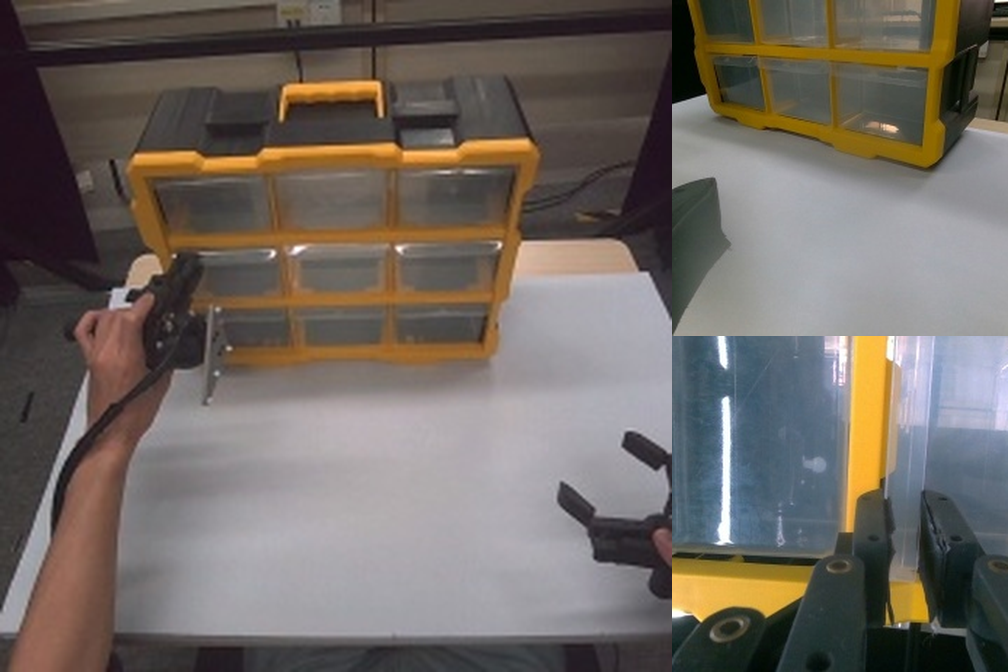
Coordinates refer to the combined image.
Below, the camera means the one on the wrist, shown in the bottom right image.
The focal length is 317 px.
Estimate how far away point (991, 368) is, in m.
0.097
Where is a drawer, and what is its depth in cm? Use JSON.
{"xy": [992, 447], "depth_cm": 10.0}
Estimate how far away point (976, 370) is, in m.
0.097
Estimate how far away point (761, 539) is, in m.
0.102
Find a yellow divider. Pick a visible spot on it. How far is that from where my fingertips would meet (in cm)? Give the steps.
Where the fingertips would meet: pixel (898, 518), depth ≈ 11.4 cm
Yellow divider: pixel (869, 416), depth ≈ 9.1 cm
Forward = object depth − fingertip depth = 9.1 − 11.4 = -2.3 cm
Right of the fingertips ≈ -1.0 cm
Down from the fingertips ≈ -3.1 cm
Straight-line distance = √(forward² + right² + down²) = √((-2.3)² + (-1.0)² + (-3.1)²) = 4.0 cm
